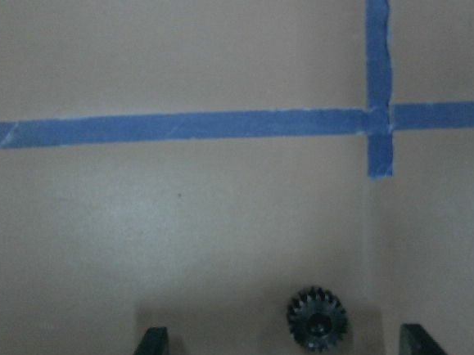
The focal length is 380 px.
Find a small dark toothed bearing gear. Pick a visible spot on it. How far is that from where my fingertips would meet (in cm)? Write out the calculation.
Where the fingertips would meet: at (281, 333), depth ~ 16.0 cm
Small dark toothed bearing gear: at (318, 321), depth ~ 14.1 cm
Forward = object depth - fingertip depth = 14.1 - 16.0 = -1.9 cm
Right of the fingertips ~ 1.2 cm
Down from the fingertips ~ -1.2 cm
Straight-line distance = sqrt(forward**2 + right**2 + down**2) = sqrt((-1.9)**2 + 1.2**2 + (-1.2)**2) = 2.5 cm
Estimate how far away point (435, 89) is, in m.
0.14
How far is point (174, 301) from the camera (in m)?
0.15
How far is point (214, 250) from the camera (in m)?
0.15
